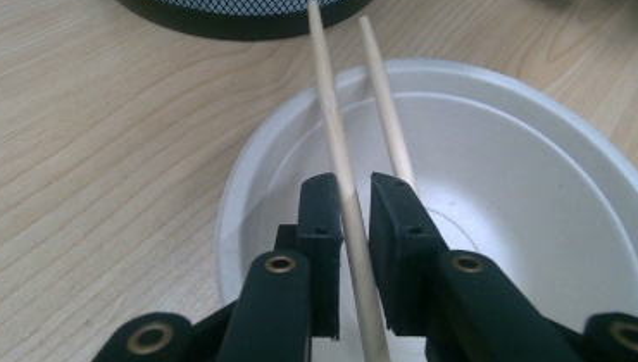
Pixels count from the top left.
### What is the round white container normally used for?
holding food

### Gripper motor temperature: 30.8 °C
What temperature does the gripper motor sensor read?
The gripper motor temperature reads 30.8 °C.

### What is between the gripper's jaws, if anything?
a thin wooden stick

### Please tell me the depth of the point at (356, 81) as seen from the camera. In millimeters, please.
134

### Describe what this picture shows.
A black robot gripper is over a white bowl with two thin wooden sticks, on a wood-grain table with a dark mesh container behind it.

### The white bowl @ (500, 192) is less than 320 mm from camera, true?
Yes

